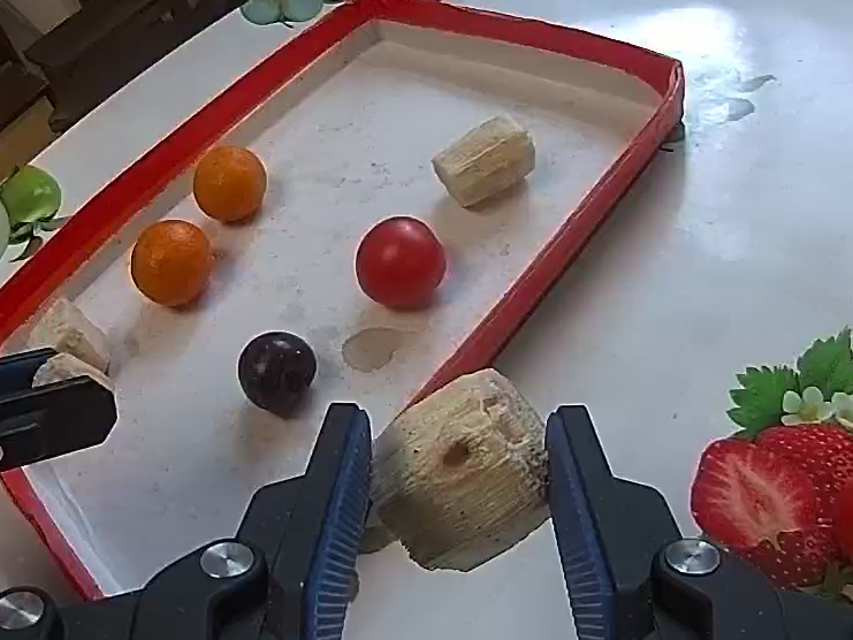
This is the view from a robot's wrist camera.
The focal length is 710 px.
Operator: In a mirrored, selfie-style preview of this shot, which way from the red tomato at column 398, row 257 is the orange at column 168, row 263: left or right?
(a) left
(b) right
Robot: (b) right
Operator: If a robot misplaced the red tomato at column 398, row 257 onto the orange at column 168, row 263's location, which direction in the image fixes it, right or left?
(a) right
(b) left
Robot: (a) right
